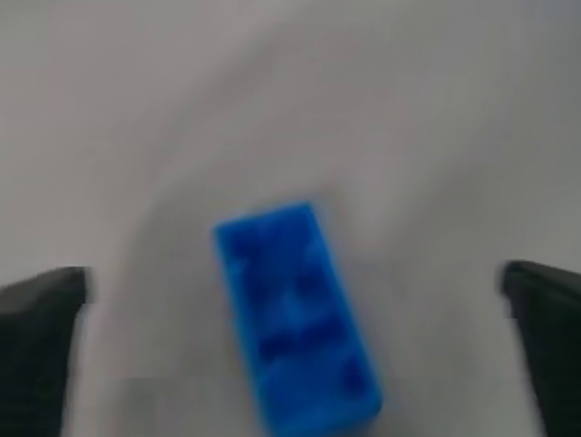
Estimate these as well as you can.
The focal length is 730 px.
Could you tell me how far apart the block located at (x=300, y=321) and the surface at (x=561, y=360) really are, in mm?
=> Roughly 35 mm
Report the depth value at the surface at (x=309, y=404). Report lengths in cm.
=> Roughly 9.6 cm
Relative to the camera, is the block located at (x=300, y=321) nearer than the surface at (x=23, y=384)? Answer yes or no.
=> No
